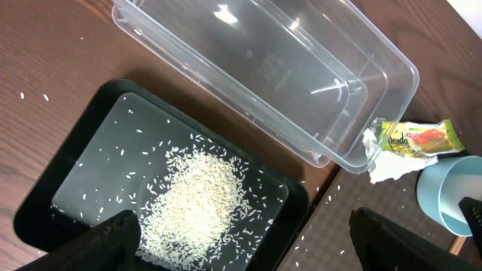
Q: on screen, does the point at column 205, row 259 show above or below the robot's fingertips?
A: Below
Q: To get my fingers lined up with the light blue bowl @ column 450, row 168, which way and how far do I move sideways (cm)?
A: Right by 29.7 centimetres
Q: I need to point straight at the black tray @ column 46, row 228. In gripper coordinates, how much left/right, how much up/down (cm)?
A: Left by 21.0 centimetres and down by 13.1 centimetres
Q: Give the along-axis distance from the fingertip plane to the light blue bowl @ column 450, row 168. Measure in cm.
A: 21.9 centimetres
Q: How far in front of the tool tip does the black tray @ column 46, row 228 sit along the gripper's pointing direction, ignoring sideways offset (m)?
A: 0.117 metres
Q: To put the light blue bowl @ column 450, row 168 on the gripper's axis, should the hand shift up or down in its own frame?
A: Down
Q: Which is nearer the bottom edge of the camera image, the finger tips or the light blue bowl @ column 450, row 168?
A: The finger tips
